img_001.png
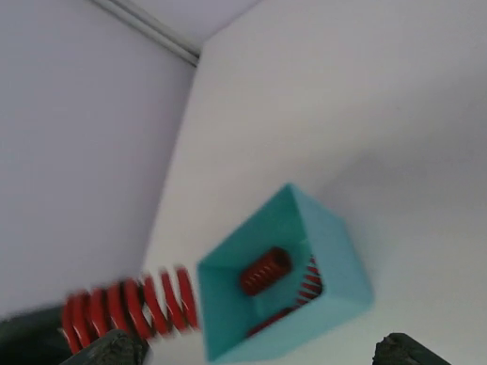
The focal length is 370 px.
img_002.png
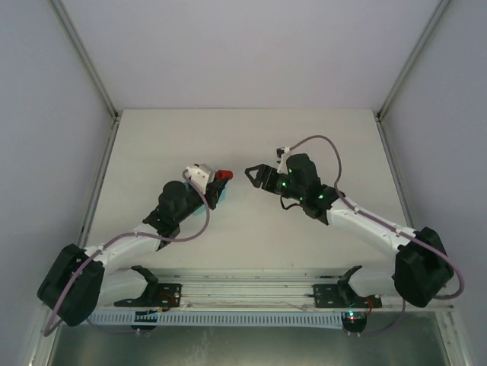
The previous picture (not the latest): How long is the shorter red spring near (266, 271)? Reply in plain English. close to 2.4 in
